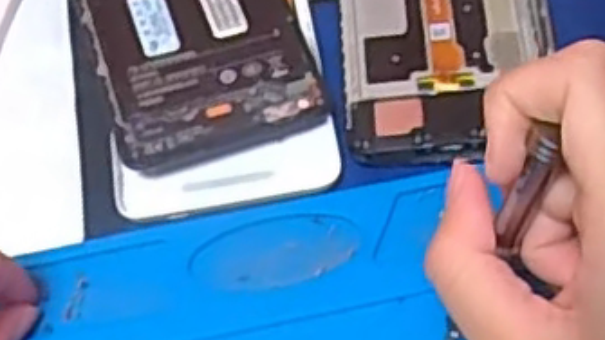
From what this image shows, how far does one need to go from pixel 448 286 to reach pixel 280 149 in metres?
0.128

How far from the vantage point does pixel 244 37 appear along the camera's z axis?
391 mm

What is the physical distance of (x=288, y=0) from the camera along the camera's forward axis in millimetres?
405

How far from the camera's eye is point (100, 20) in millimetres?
394

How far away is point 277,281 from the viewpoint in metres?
0.356

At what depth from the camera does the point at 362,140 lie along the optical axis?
14.58 inches

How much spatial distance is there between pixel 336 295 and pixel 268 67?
0.086 m

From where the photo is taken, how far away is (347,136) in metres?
0.373

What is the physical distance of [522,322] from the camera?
0.255m

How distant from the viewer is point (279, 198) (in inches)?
14.50

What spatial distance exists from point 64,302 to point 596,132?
193 millimetres

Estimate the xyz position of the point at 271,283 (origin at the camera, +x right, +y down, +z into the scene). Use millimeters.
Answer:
(-10, 37, 356)

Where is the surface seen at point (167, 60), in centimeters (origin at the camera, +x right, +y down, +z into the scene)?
(-4.8, -3.9, 38.7)

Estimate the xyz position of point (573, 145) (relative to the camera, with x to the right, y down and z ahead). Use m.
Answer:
(0.060, -0.005, 0.233)

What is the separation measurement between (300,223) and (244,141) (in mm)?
34

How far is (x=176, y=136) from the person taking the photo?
368mm
